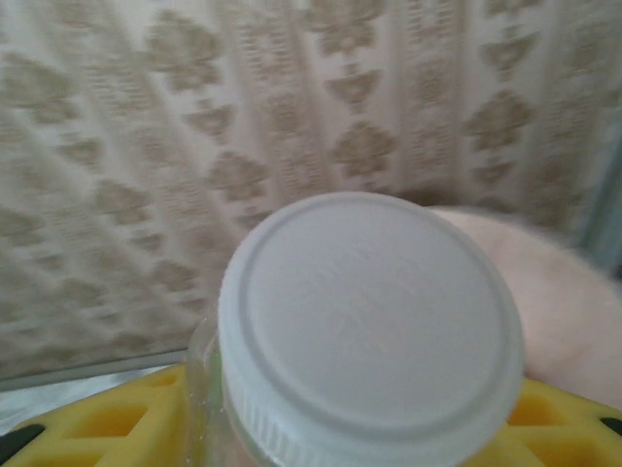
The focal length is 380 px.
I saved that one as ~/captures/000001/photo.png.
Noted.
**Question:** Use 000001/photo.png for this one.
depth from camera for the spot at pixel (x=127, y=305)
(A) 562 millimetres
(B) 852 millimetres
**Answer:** A

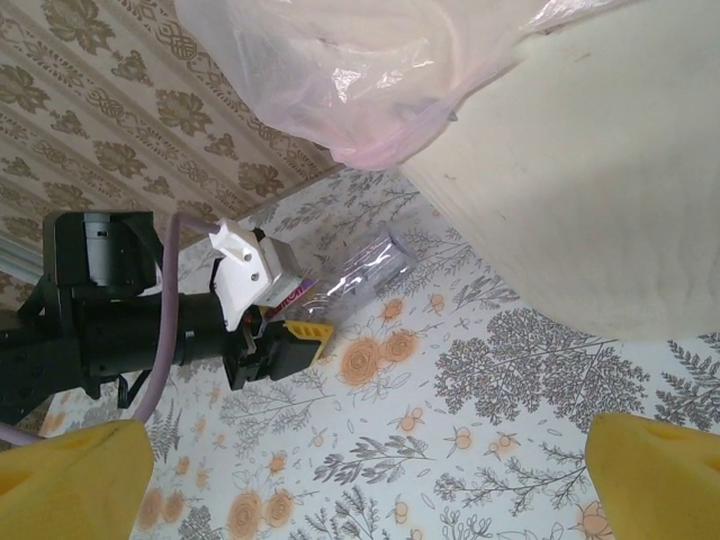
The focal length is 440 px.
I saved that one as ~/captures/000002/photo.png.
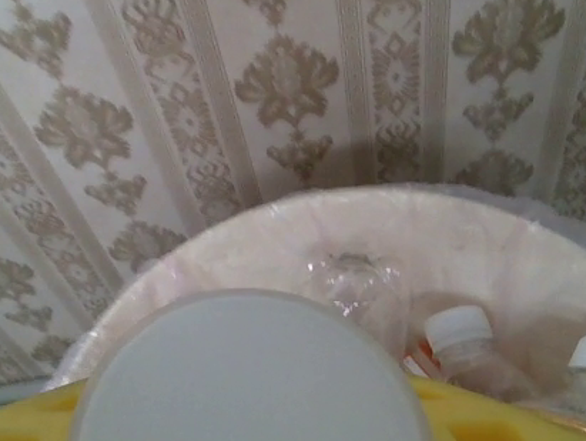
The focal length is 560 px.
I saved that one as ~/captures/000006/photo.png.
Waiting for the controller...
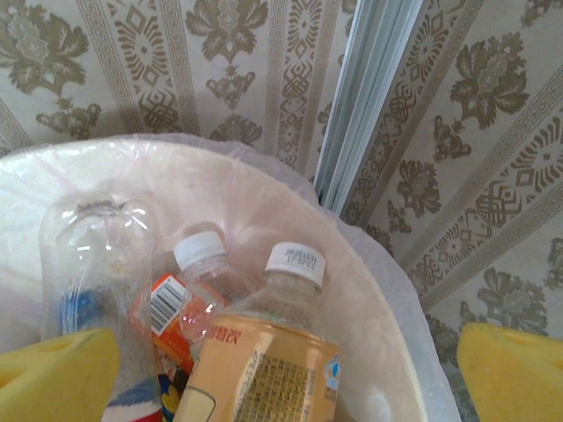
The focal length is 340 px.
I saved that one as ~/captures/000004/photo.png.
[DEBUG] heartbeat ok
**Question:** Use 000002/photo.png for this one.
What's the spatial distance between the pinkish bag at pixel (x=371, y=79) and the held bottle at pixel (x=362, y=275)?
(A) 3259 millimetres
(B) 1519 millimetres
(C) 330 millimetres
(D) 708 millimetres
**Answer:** C

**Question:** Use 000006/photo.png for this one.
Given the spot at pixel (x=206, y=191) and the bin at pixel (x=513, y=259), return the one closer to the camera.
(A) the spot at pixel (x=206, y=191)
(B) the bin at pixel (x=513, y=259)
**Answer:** B

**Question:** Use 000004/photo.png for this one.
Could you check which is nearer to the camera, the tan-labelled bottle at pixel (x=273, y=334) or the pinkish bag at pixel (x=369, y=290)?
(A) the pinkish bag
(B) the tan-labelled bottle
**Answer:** B

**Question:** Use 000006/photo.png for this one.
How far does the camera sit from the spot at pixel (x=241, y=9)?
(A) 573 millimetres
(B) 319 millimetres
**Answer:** B

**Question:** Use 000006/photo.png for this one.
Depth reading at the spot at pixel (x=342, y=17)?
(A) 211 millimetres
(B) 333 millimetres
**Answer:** B

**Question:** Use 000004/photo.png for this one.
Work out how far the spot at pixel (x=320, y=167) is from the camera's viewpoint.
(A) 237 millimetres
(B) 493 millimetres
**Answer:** B

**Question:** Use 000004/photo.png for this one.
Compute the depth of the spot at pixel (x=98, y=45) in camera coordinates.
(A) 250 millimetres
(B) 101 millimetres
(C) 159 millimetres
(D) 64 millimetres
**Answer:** A

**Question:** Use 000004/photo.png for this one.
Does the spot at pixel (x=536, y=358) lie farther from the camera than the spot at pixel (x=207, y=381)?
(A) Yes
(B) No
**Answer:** B

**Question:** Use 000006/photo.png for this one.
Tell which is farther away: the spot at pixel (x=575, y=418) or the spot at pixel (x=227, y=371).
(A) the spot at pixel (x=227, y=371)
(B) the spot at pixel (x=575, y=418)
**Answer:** B

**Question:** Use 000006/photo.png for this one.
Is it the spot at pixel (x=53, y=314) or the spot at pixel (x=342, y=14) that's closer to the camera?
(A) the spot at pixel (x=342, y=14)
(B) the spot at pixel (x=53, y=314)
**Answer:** A

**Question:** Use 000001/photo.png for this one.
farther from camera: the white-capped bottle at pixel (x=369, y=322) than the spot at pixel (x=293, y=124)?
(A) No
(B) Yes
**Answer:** A

